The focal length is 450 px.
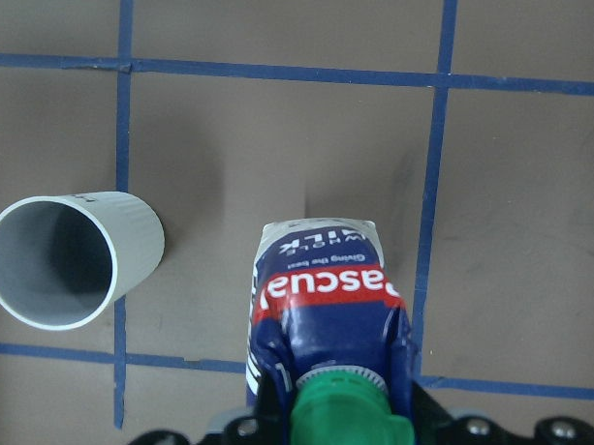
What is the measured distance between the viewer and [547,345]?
1.175 ft

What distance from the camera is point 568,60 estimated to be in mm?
329

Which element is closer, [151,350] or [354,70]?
[354,70]

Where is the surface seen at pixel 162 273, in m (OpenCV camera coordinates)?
(-0.110, 0.042, 0.370)

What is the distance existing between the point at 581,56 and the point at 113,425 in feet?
1.57

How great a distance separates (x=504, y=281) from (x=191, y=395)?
10.76 inches

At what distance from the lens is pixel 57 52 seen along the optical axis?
35.0 centimetres

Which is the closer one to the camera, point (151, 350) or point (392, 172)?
point (392, 172)

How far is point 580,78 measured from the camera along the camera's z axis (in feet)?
1.08

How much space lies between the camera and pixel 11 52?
0.35 m

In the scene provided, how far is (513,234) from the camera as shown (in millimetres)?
348

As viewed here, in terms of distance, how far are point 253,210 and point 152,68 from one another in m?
0.13

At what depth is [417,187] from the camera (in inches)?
13.69

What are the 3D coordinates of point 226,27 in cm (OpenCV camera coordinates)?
(-5.3, -14.7, 34.0)

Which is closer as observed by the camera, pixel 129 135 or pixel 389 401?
pixel 389 401

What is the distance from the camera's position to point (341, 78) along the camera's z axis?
340mm

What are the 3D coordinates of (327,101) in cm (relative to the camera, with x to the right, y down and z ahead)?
(2.3, -9.3, 34.3)

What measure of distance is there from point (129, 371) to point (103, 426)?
57mm

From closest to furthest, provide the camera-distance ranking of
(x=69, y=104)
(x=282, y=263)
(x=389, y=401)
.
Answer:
(x=389, y=401), (x=282, y=263), (x=69, y=104)

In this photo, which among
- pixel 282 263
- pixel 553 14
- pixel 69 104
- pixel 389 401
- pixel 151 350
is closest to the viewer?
pixel 389 401

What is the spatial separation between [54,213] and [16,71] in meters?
0.13

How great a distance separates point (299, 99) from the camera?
1.129ft

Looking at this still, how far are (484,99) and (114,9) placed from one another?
0.29 metres
